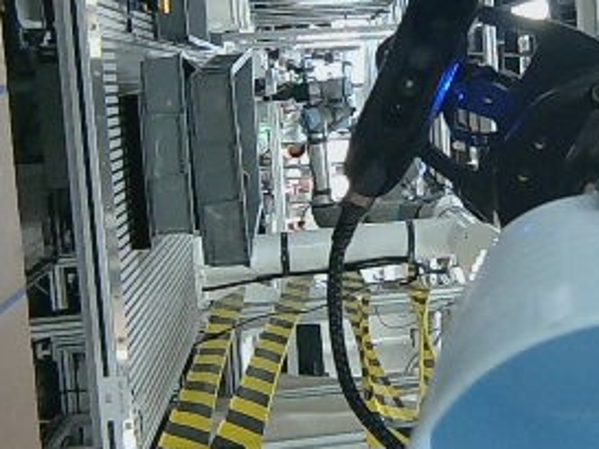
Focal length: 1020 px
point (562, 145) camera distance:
31.0 cm.
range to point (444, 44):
33.8 cm.
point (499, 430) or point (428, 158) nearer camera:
Point (499, 430).
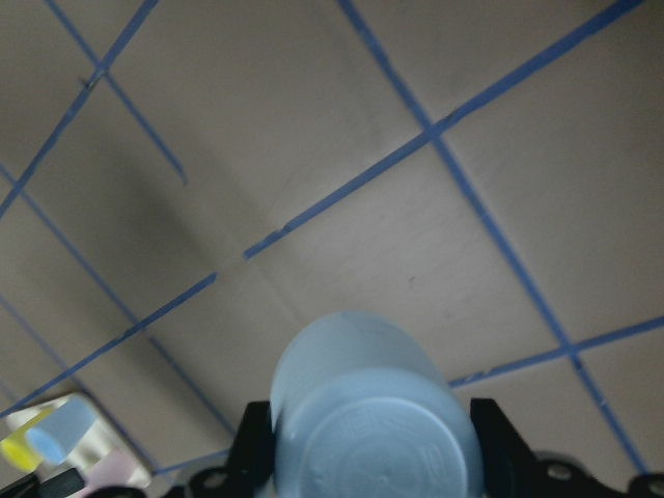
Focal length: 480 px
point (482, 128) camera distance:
37.3 cm.
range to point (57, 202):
54.0 cm.
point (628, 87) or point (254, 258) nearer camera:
Point (628, 87).
